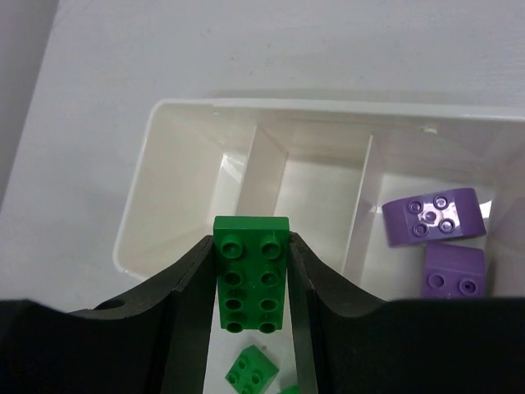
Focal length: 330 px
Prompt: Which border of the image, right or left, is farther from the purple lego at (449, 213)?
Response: Left.

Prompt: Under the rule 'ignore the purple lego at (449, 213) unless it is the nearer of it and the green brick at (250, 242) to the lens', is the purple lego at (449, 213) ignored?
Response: Yes.

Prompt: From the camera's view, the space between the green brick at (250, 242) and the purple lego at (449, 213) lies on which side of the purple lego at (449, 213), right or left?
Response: Left.

